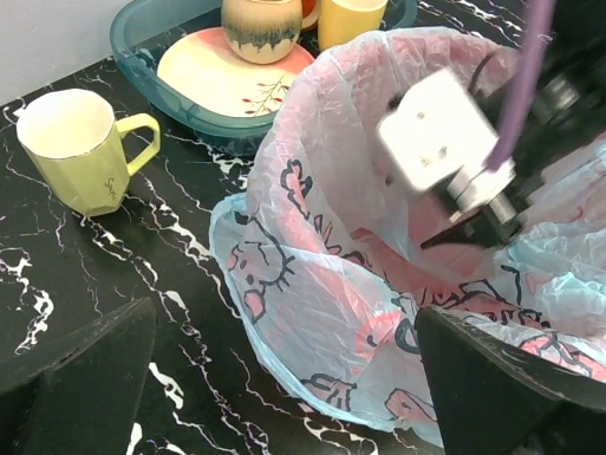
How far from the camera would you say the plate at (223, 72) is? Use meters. 0.599 m
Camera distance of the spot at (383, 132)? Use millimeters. 218 mm
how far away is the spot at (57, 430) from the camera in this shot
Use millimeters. 83 mm
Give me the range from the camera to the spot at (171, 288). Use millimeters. 457 mm
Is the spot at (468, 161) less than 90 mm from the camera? no
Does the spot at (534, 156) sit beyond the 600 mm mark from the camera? no
